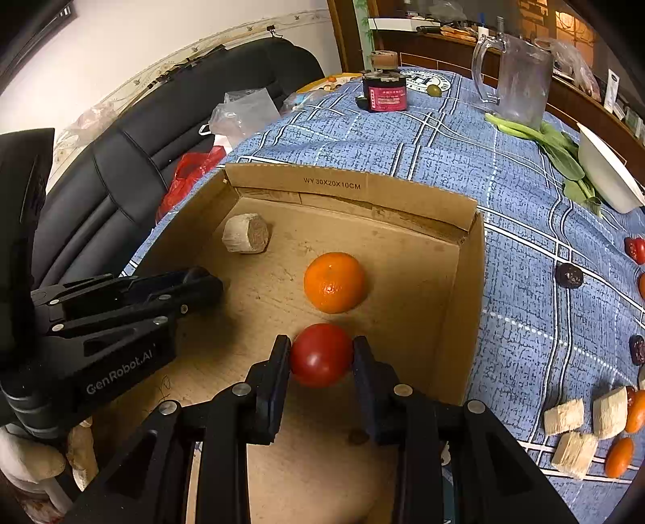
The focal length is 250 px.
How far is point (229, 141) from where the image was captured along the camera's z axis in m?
0.560

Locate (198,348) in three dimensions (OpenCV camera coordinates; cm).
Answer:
(-7.9, 4.6, 14.5)

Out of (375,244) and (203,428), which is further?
(375,244)

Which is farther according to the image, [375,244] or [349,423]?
[375,244]

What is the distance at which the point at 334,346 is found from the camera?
10.5 centimetres

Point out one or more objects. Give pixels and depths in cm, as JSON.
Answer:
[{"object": "red tomato", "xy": [321, 355], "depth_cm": 10.2}, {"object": "orange", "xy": [333, 281], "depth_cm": 12.5}, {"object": "pale chunk", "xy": [246, 233], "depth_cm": 15.5}, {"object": "blue tablecloth", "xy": [524, 282], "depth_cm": 12.7}]

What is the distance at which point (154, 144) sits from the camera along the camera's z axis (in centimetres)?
65.8

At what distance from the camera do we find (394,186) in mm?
141

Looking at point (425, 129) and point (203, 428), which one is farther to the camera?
point (425, 129)

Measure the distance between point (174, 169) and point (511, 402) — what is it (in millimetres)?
1018

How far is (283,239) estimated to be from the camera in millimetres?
177

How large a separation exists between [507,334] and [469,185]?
128 mm

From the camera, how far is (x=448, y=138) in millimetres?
211

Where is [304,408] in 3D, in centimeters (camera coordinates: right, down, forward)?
(-0.7, 6.9, 11.8)

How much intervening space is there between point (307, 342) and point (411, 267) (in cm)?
8.4

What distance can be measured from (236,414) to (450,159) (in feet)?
0.767

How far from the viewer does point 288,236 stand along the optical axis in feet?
0.584

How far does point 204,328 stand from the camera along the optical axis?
15.2 centimetres
